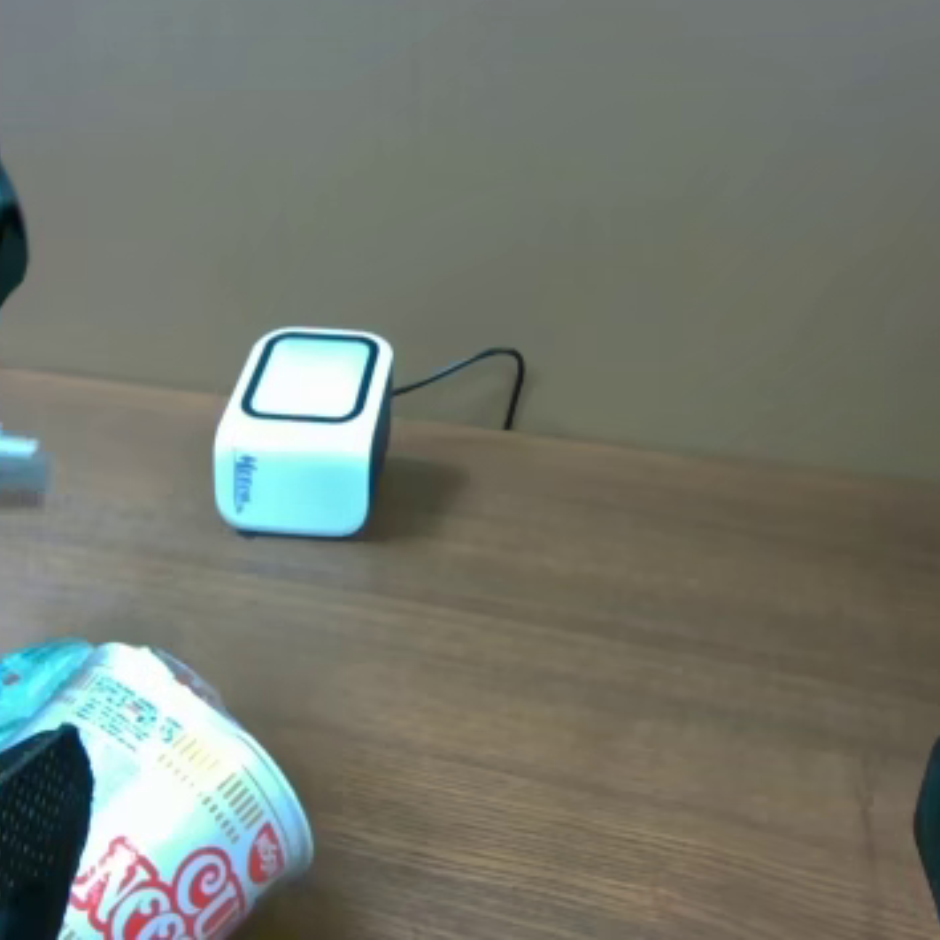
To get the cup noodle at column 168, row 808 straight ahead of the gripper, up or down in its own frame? down
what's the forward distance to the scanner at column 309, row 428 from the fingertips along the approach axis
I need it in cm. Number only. 37.3
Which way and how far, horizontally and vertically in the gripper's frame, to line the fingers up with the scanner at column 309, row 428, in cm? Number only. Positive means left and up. 11.2, -11.3
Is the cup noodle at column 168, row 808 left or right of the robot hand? left
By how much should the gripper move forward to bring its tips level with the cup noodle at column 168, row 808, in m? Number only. 0.094
